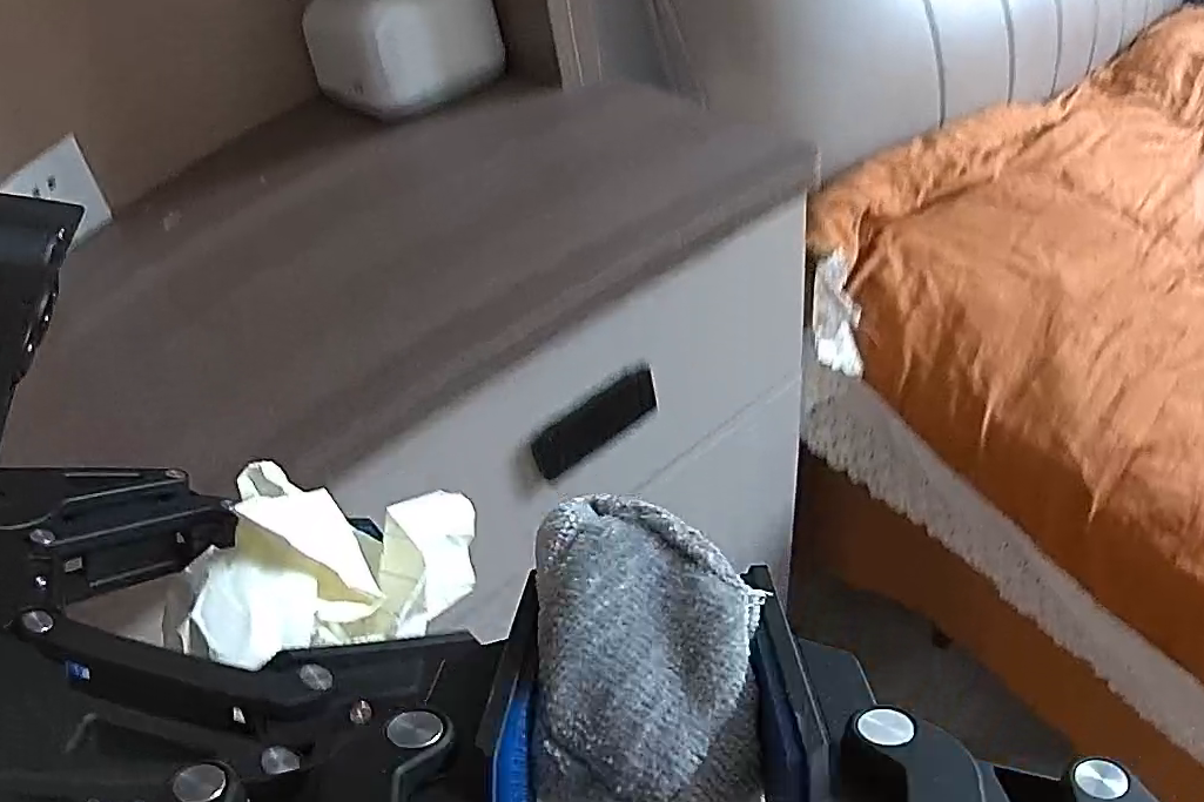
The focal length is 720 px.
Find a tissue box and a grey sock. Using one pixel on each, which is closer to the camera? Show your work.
Tissue box: at (394, 53), depth ≈ 41.5 cm
Grey sock: at (648, 753), depth ≈ 8.6 cm
Depths: 8.6 < 41.5
Answer: grey sock
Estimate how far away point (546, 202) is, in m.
0.347
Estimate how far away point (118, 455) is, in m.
0.261
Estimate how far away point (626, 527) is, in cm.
10.8
